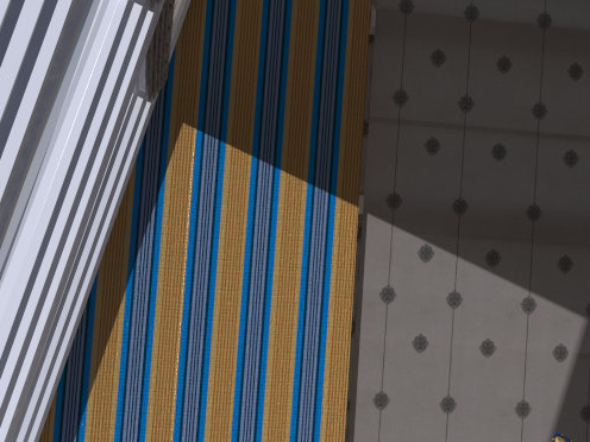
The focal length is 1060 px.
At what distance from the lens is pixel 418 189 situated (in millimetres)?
4829

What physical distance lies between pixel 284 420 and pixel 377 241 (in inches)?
35.5

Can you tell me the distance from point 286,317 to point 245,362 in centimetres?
27

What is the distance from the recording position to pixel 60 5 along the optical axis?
162cm

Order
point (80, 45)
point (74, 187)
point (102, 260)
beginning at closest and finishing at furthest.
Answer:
point (74, 187) < point (102, 260) < point (80, 45)

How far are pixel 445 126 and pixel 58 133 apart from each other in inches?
145

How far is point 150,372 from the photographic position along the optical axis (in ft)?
15.0

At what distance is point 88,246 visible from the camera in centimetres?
446

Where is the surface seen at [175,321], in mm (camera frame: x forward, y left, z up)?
(4594, 523, -440)

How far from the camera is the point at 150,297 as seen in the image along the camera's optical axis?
459cm

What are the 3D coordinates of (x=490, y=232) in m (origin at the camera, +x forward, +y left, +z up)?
(4.86, -0.90, -0.05)

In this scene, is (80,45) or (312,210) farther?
(80,45)

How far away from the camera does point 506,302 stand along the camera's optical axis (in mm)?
4844

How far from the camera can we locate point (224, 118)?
15.4ft

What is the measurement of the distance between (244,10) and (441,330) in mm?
1699

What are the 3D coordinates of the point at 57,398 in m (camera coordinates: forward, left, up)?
(4.49, 1.02, -0.76)

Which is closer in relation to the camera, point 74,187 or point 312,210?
point 74,187

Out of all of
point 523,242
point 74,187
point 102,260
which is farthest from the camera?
point 523,242

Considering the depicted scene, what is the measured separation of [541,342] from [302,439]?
46.8 inches

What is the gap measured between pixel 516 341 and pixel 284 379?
1.09 metres

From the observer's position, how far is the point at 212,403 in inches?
181

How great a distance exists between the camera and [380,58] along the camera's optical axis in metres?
4.85
